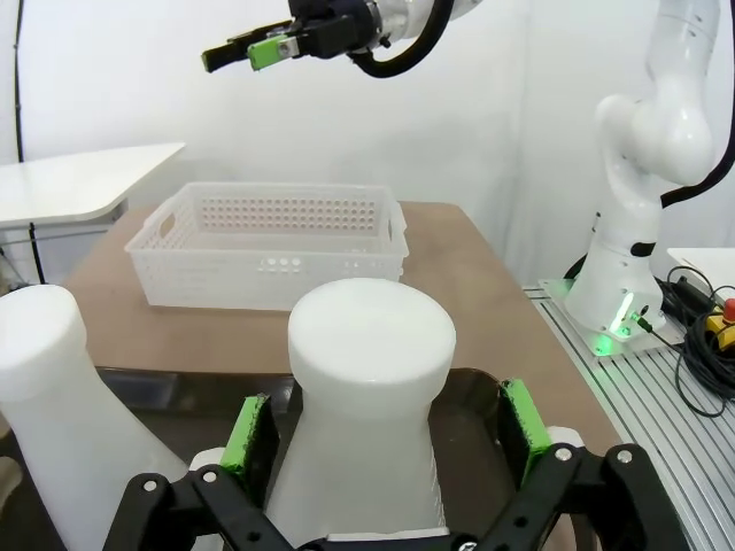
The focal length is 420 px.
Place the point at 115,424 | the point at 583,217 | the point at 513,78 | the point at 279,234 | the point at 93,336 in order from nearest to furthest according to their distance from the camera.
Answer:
the point at 115,424 < the point at 93,336 < the point at 279,234 < the point at 513,78 < the point at 583,217

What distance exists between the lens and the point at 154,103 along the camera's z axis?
1209 millimetres

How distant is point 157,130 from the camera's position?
125.4 cm

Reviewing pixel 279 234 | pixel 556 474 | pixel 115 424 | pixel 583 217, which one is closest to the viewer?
pixel 556 474

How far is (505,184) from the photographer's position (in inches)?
54.54

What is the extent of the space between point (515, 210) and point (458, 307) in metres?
1.116

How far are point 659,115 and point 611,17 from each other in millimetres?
1014

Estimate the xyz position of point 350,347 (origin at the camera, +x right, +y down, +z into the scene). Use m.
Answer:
(-0.005, 0.019, 0.116)

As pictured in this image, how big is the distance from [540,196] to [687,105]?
100.2 centimetres

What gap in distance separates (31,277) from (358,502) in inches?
81.32

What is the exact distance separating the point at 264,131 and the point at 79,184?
650 millimetres

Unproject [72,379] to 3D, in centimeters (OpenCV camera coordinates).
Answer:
(-10.2, 3.4, 11.6)

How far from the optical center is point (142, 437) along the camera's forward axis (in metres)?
0.162

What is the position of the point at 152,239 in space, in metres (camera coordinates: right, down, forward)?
(-0.245, -0.047, 0.431)

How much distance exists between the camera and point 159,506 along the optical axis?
81 mm

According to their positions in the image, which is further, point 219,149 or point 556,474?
point 219,149

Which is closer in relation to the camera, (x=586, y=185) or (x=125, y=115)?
(x=125, y=115)

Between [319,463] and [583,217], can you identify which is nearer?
[319,463]

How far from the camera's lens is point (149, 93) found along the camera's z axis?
1.190 metres

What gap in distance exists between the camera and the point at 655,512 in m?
0.066

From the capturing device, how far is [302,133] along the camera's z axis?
51.02 inches

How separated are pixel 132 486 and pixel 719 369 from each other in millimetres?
804

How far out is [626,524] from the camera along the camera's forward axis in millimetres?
72
